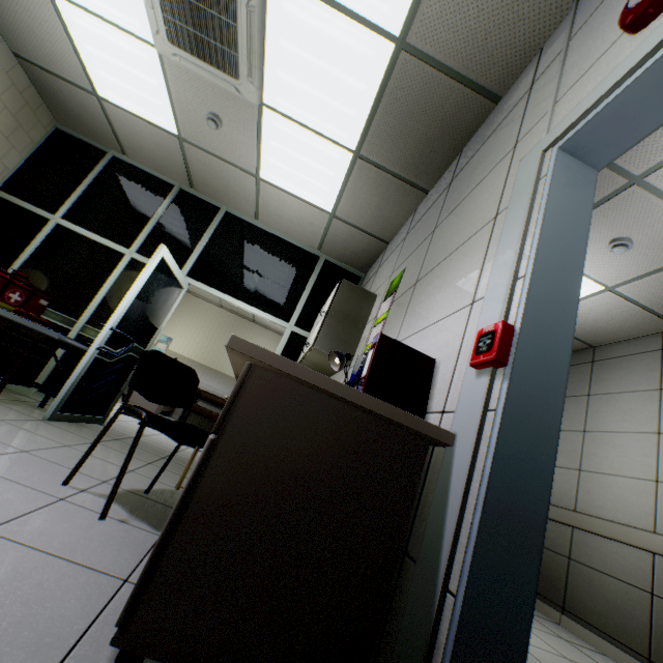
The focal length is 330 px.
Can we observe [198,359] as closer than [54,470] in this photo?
No

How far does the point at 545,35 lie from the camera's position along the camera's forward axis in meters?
1.96

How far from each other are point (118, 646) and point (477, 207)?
2.25m

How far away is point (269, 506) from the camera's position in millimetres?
981

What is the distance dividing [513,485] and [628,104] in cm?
131

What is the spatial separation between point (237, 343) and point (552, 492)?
4900 millimetres

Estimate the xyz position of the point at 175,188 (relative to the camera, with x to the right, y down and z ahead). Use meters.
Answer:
(-2.24, -2.06, 4.75)

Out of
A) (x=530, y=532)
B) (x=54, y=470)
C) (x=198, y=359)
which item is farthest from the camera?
(x=198, y=359)

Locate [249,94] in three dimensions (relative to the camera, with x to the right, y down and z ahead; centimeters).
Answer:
(-74, -213, 299)

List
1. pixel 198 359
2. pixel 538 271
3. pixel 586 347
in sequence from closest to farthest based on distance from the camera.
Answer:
pixel 538 271 < pixel 586 347 < pixel 198 359

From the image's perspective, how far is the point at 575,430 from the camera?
4.30 metres

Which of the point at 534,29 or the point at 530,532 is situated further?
the point at 534,29

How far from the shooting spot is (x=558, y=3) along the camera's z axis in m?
1.83

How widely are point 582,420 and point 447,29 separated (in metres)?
4.50

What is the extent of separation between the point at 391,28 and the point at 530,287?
2.19 meters

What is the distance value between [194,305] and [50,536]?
9.05 meters

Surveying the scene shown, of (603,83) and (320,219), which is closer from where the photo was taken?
(603,83)

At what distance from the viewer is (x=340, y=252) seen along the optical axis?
4820 millimetres

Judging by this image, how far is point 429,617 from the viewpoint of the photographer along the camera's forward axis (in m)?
0.85

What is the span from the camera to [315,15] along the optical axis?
2305mm

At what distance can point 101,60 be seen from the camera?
11.0 ft

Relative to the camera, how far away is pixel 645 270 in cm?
315

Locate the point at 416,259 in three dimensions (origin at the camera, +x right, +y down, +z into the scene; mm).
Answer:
(671, -565, 2602)
